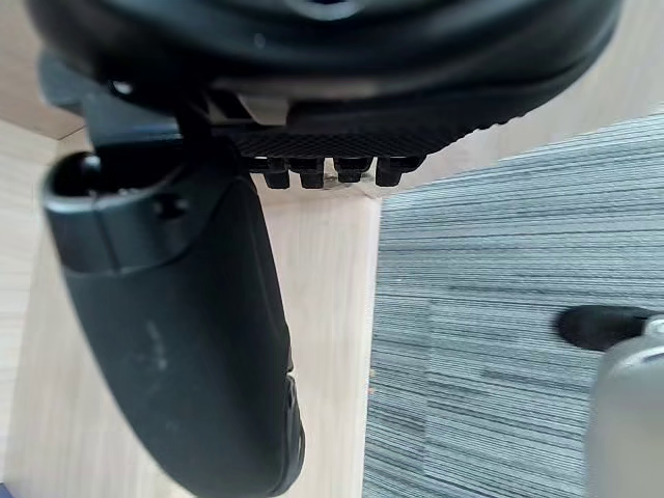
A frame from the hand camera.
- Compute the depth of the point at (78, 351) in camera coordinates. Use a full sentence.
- The camera depth at the point at (78, 351) is 0.315 m.
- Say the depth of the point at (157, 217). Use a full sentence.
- The distance between the camera and the point at (157, 217) comes out to 0.047 m.
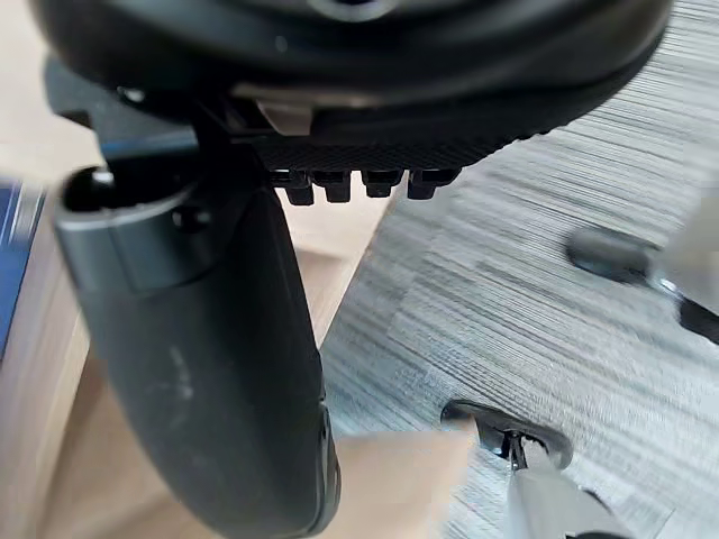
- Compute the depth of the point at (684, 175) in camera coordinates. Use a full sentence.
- The camera depth at the point at (684, 175) is 0.478 m.
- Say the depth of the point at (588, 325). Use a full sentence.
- The distance between the camera and the point at (588, 325) comes out to 0.520 m.
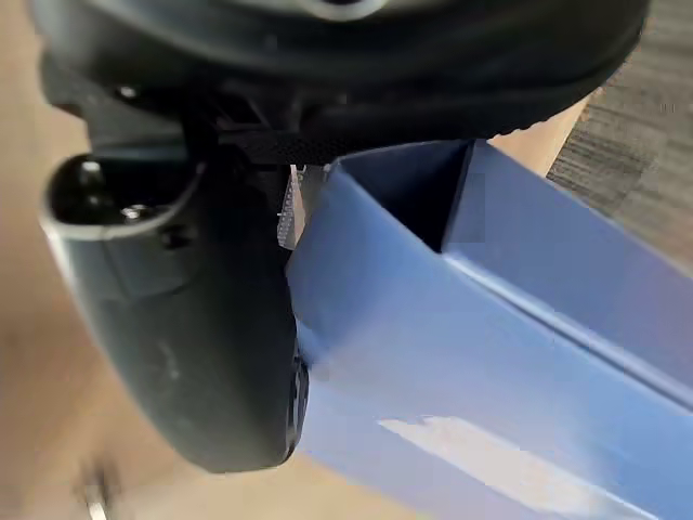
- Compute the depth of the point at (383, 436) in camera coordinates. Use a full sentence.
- The camera depth at the point at (383, 436) is 0.130 m.
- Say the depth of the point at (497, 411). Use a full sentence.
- The distance between the camera and the point at (497, 411) comes out to 0.093 m.
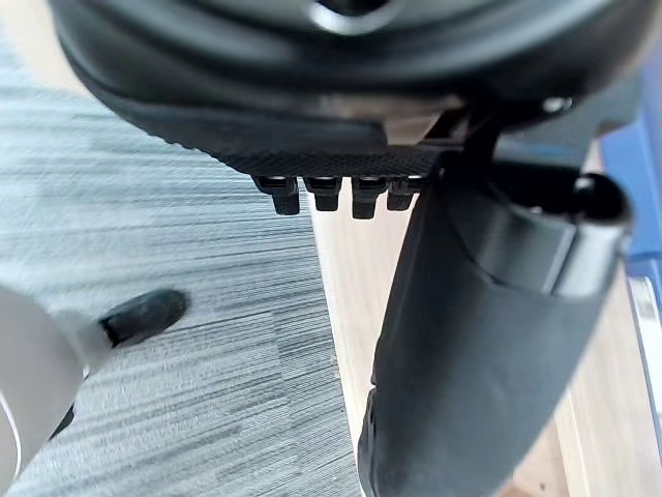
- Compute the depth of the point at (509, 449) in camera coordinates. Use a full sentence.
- The camera depth at the point at (509, 449) is 0.059 m.
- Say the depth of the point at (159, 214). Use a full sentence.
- The distance between the camera and the point at (159, 214) comes out to 0.546 m.
